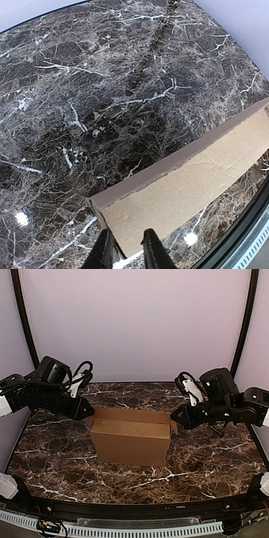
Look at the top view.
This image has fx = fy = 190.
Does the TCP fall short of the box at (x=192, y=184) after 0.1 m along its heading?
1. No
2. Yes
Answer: 1
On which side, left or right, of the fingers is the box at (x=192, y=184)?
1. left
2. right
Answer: 2
